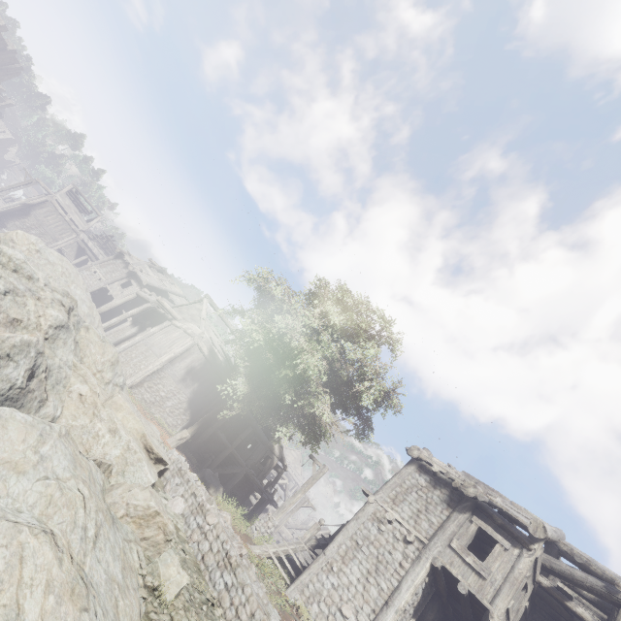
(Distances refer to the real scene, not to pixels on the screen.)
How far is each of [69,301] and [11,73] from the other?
2779 inches

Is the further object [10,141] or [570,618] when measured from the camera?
[10,141]

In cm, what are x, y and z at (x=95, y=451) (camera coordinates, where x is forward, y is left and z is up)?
(685, 474, -312)

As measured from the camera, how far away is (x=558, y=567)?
38.9 ft

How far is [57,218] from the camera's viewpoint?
38.6 m

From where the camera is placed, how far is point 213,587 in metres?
6.91

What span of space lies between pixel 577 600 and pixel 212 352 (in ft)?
79.6

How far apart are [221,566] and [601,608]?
1793 centimetres

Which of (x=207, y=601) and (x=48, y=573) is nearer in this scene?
(x=48, y=573)

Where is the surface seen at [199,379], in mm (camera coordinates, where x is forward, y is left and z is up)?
(21656, 7749, -4839)

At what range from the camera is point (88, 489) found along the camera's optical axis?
4902mm

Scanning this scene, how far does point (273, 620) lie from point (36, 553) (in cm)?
671

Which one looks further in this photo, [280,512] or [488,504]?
[280,512]

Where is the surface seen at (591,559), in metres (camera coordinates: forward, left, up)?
(12.67, -11.46, -10.16)

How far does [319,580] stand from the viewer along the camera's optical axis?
37.5ft

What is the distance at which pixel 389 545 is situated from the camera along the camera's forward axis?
11828 mm

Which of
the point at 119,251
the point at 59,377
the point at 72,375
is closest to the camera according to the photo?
the point at 59,377

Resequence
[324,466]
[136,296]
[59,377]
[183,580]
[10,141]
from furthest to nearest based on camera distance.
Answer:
1. [10,141]
2. [136,296]
3. [324,466]
4. [59,377]
5. [183,580]

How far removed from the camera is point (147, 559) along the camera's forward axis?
5.63 m

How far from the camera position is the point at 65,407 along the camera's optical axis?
7473 mm

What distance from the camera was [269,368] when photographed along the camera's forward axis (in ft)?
49.4

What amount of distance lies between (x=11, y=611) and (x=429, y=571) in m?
12.9

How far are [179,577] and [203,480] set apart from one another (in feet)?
37.3
